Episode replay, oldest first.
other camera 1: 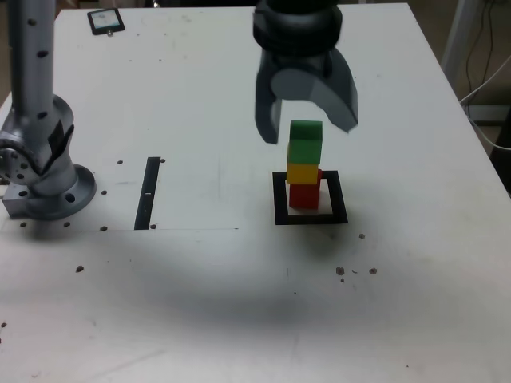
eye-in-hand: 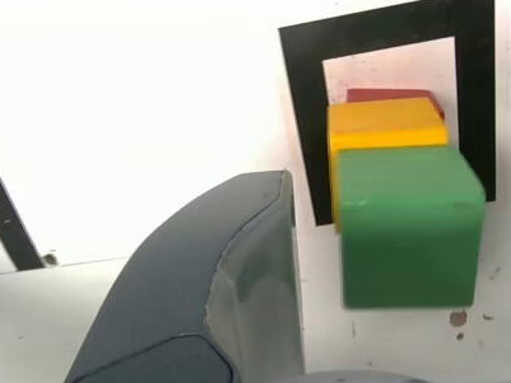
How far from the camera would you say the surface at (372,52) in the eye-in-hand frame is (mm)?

236mm.

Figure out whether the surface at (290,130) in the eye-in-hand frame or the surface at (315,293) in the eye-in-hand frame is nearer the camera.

The surface at (290,130) in the eye-in-hand frame.

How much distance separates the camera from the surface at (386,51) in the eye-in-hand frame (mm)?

234mm.

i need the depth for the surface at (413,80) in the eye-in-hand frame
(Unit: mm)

238mm.

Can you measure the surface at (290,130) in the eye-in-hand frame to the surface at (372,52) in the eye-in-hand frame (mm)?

55mm.

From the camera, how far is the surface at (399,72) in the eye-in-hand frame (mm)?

237mm.

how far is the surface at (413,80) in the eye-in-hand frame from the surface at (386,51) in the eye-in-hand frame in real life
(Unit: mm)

19mm.

